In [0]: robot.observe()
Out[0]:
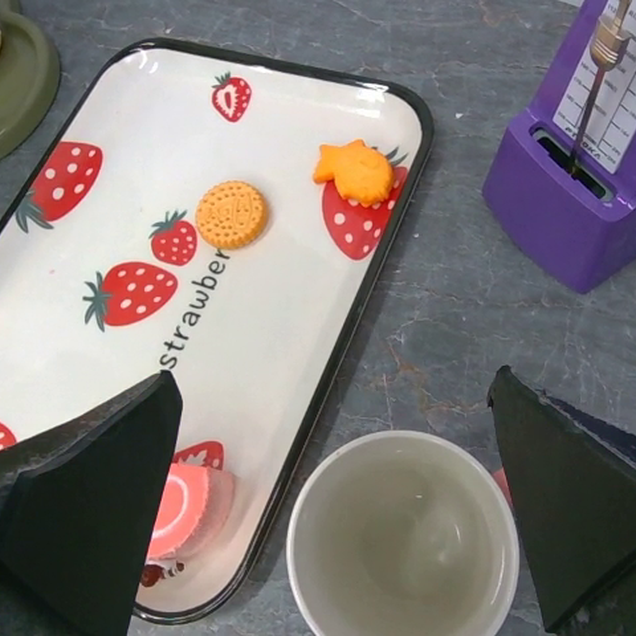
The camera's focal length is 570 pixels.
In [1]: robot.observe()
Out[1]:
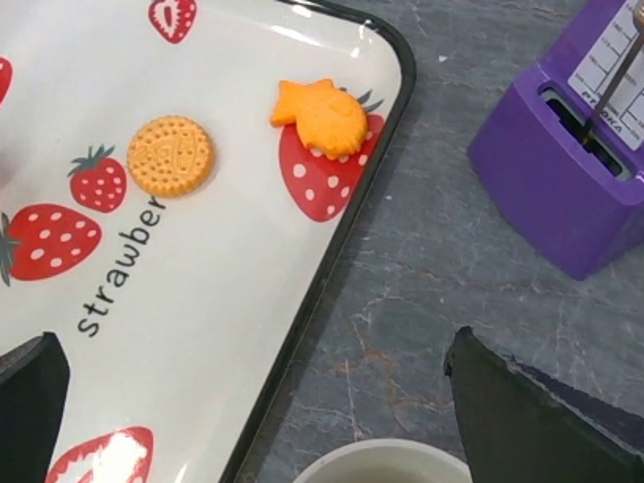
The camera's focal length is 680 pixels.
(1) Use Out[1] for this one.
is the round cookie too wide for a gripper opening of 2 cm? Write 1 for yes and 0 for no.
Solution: 1
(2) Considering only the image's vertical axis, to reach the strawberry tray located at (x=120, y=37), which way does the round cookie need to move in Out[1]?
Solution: up
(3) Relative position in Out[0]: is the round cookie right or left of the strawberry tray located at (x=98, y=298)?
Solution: right
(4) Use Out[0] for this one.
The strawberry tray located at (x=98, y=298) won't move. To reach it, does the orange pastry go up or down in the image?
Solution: down
